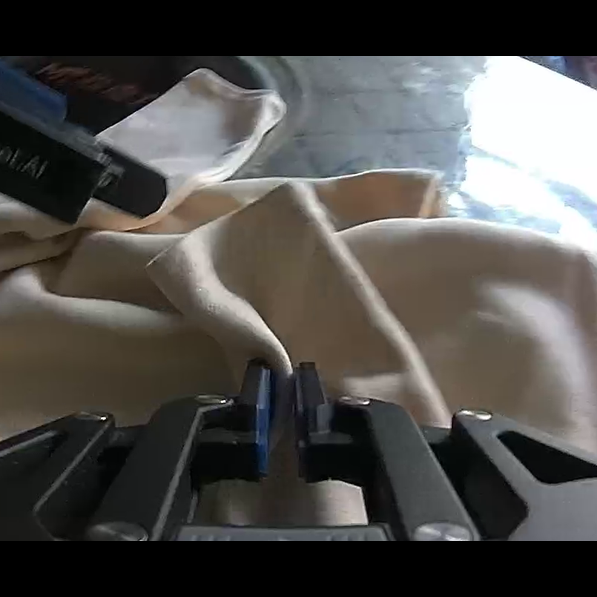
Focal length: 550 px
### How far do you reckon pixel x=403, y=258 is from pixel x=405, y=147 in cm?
~15.3 cm

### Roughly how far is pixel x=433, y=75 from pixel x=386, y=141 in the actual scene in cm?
~14.4 cm

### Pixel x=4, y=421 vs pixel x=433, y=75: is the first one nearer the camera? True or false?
True

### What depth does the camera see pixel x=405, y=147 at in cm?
~33.8 cm

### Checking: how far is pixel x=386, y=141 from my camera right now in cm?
~33.9 cm

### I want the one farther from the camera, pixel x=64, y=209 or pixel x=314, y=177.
Pixel x=314, y=177

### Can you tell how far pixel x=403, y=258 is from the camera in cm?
~21.1 cm

